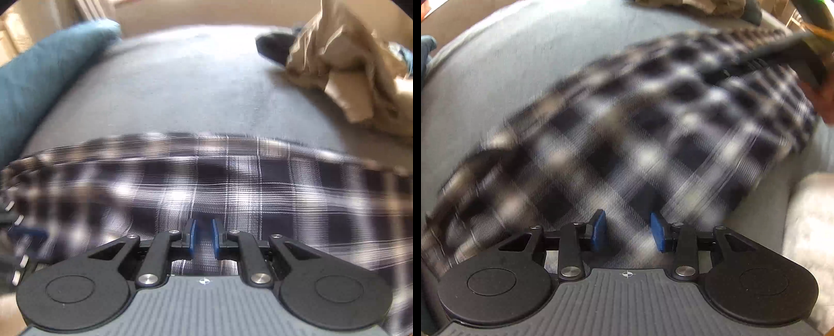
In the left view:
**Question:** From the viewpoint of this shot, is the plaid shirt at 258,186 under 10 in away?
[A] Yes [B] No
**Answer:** [A]

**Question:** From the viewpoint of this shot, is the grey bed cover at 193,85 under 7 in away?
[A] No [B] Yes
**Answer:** [A]

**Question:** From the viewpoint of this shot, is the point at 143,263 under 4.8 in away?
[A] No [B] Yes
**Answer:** [B]

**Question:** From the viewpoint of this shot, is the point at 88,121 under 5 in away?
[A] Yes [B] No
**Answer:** [B]

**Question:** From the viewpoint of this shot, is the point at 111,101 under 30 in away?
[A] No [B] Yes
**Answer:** [B]

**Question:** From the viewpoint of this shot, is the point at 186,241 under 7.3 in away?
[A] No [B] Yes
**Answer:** [B]

